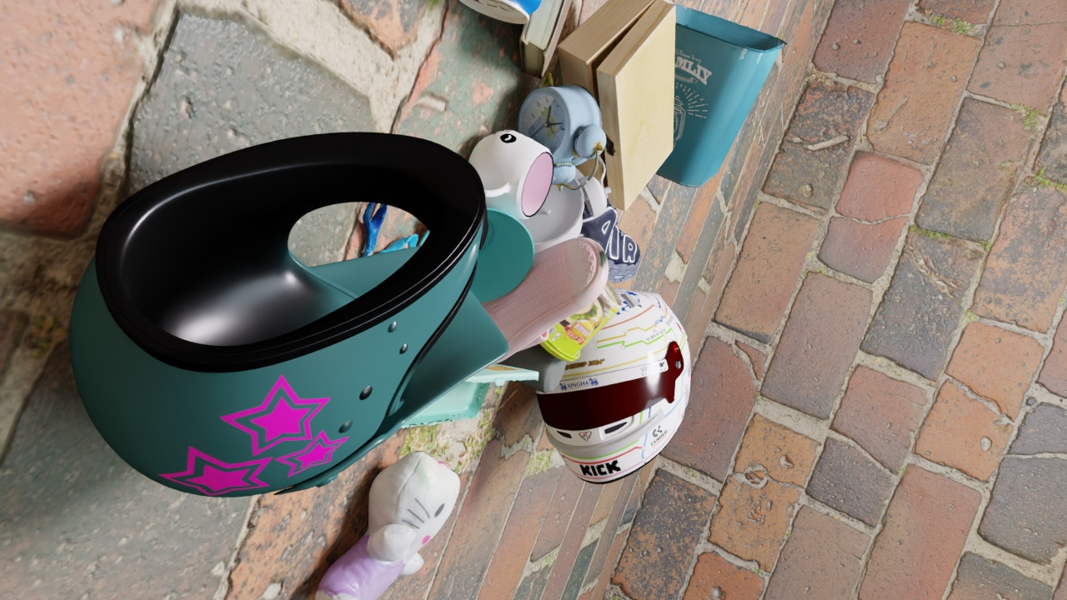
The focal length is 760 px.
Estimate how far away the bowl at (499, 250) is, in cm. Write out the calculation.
Edge pixels: (503, 212), (482, 302)
Physical size across the line of sight ~ 9.7 cm
Apparent size = sqrt((503 - 482)**2 + (302 - 212)**2) = 92 px
Distance from the camera = focal length * physical size / apparent size = 760 * 9.7 / 92 = 80.1 cm
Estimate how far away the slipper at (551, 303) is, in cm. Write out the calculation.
Edge pixels: (495, 325), (602, 251)
Physical size across the line of sight ~ 14.2 cm
Apparent size = sqrt((602 - 495)**2 + (325 - 251)**2) = 130 px
Distance from the camera = focal length * physical size / apparent size = 760 * 14.2 / 130 = 83.0 cm
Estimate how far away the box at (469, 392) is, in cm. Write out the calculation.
Edge pixels: (401, 427), (538, 374)
Physical size across the line of sight ~ 16.4 cm
Apparent size = sqrt((538 - 401)**2 + (427 - 374)**2) = 147 px
Distance from the camera = focal length * physical size / apparent size = 760 * 16.4 / 147 = 84.8 cm
